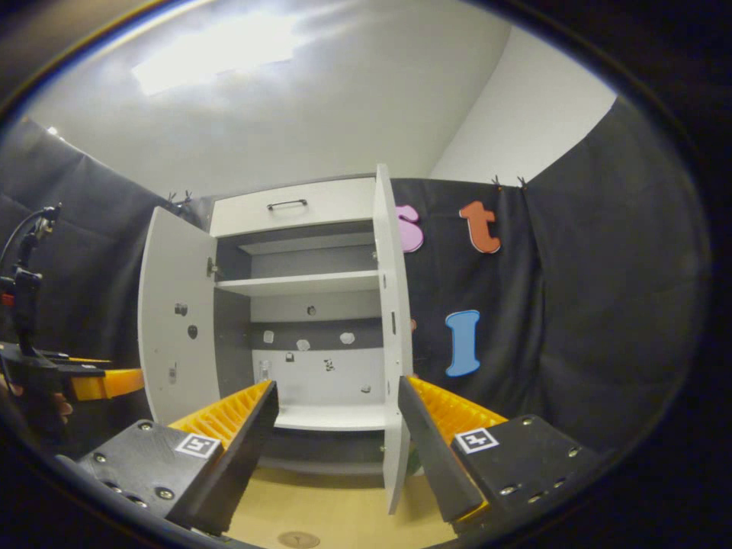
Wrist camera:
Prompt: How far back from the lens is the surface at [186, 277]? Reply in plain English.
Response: The camera depth at the surface at [186, 277] is 18.2 inches.

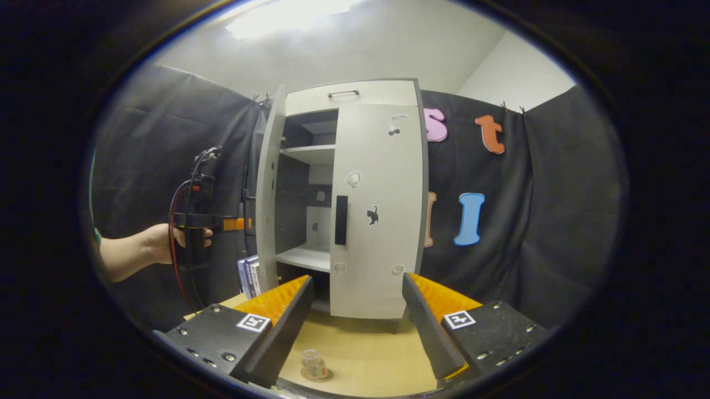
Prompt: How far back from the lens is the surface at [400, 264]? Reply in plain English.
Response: The camera depth at the surface at [400, 264] is 18.6 inches.

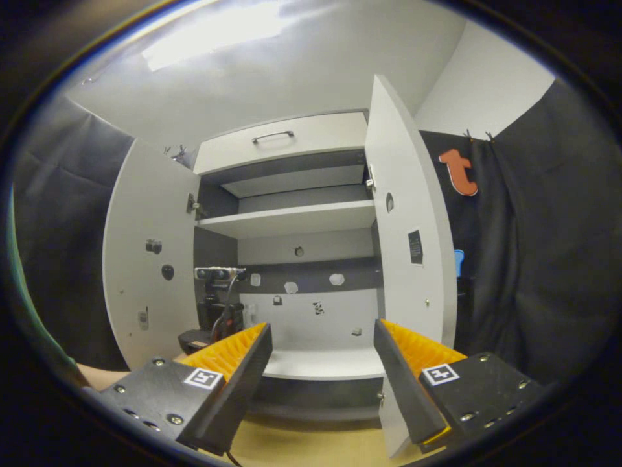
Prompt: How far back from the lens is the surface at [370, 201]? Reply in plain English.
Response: The camera depth at the surface at [370, 201] is 17.7 inches.

